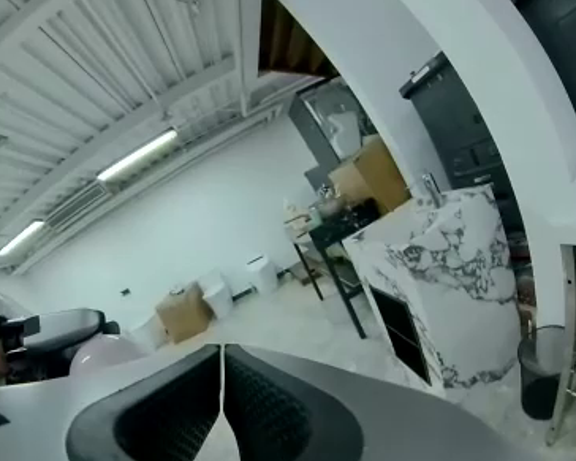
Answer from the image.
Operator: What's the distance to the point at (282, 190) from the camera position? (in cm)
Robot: Approximately 421.2 centimetres
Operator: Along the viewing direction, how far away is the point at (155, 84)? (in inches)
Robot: Approximately 84.3 inches
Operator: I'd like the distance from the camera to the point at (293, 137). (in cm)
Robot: Approximately 431.5 centimetres
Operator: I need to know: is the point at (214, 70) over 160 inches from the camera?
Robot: No
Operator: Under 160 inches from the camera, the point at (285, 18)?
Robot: Yes
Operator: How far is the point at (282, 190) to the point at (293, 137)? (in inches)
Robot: Approximately 41.5 inches
